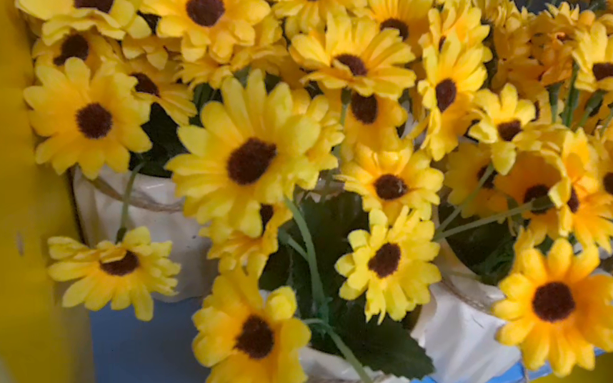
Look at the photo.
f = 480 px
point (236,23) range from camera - 15 centimetres.
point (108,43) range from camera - 17 centimetres.
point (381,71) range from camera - 14 centimetres.
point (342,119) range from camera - 16 centimetres.
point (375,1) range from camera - 19 centimetres.
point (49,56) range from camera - 17 centimetres.
